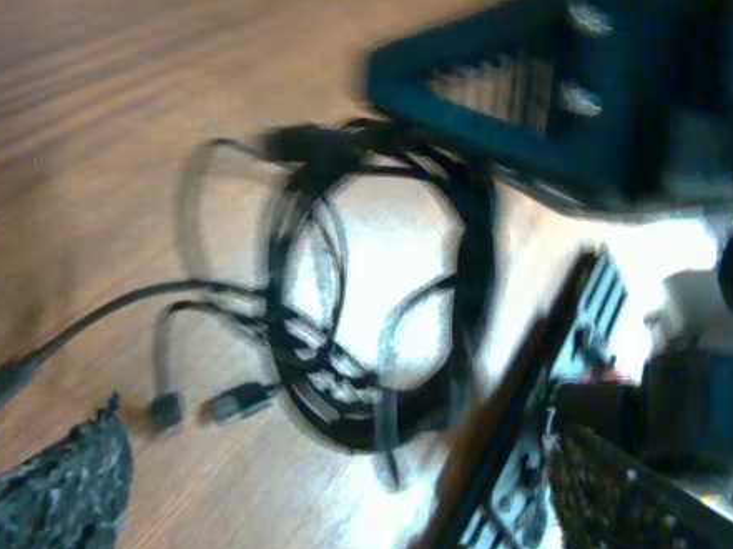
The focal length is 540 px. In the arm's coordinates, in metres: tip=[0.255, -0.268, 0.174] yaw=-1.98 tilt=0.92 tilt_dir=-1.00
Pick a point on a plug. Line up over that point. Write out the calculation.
Plug: at (245, 400)
Where the gripper would land: (100, 421)
Offset right in the picture ~ 0.071 m
Offset up in the picture ~ 0.011 m
Picture right, in the arm's axes = (cos(yaw), sin(yaw)) = (cos(-1.98), sin(-1.98)) = (-0.398, -0.917)
Picture up, in the arm's axes = (-sin(yaw), cos(yaw)) = (0.917, -0.398)
Move = offset right * picture right + offset up * picture up = 0.071 * (-0.398, -0.917) + 0.011 * (0.917, -0.398) = (-0.018, -0.069) m
New position = tip + move = (0.255, -0.268) + (-0.018, -0.069) = (0.237, -0.337) m
Length of the move = sqrt((-0.018)**2 + (-0.069)**2) = 0.071 m
Lined up before the move (within 0.02 m)? 0.071 >= 0.02, so no
